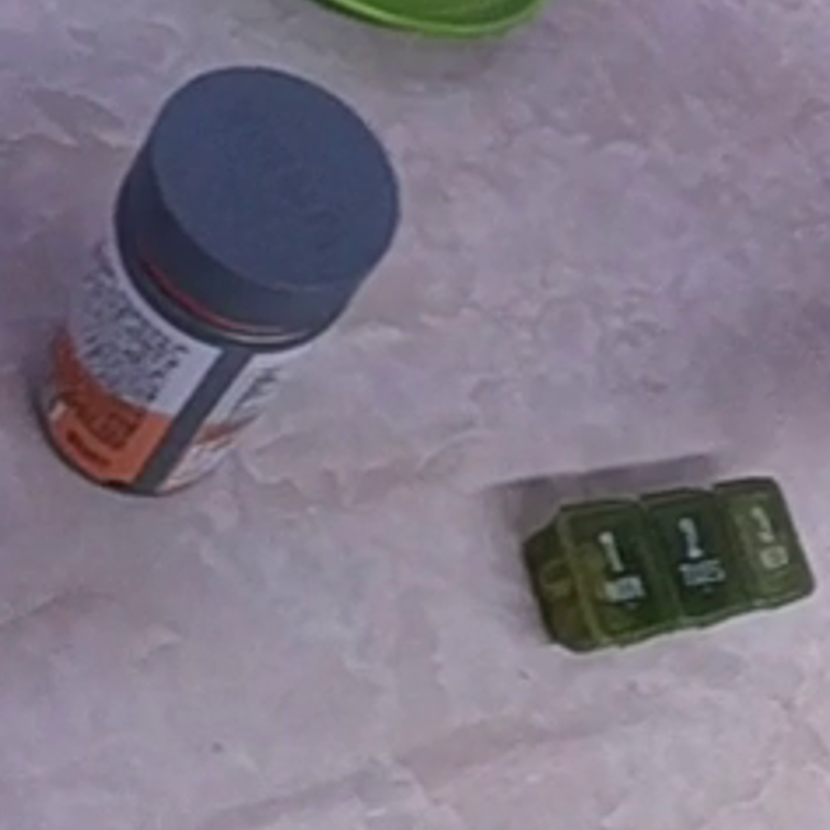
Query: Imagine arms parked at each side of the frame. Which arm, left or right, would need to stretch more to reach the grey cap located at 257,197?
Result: right
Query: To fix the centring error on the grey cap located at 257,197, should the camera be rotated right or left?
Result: left
